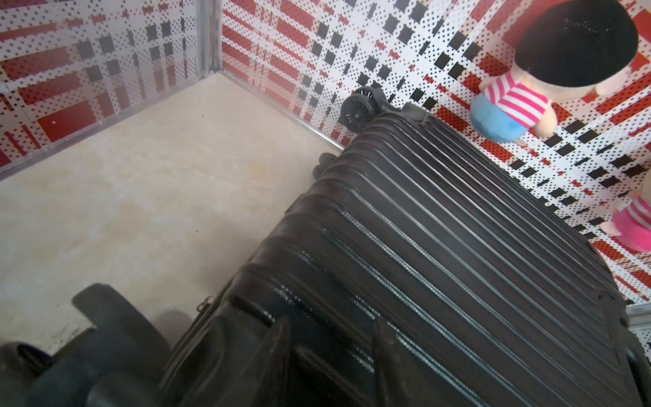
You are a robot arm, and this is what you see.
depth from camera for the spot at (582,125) 15.3 inches
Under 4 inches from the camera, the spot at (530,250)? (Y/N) N
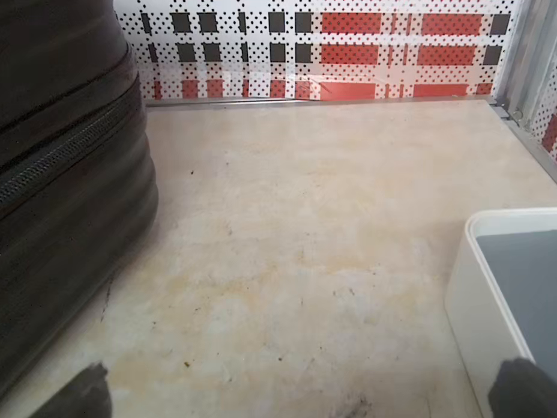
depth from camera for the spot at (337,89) 19.2 inches
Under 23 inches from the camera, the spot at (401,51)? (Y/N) Y
